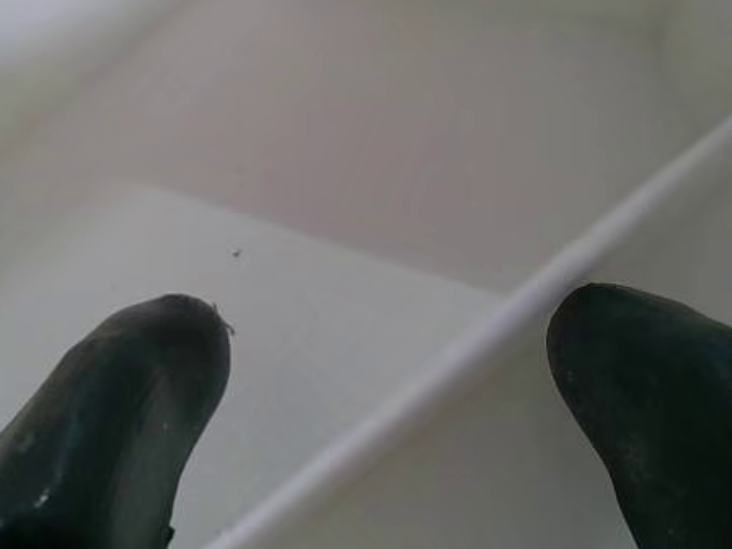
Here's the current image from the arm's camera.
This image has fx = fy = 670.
camera-nearest of the point at (x=582, y=310) and the point at (x=688, y=468): the point at (x=688, y=468)
range to the point at (x=325, y=298): 147 mm
proximity winner the point at (x=507, y=326) vs the point at (x=219, y=227): the point at (x=507, y=326)
straight-line distance the point at (x=127, y=367) to the point at (x=507, y=326): 50 mm
the point at (x=127, y=367) depth (from camera): 71 mm
distance from camera to the point at (x=711, y=430): 67 mm
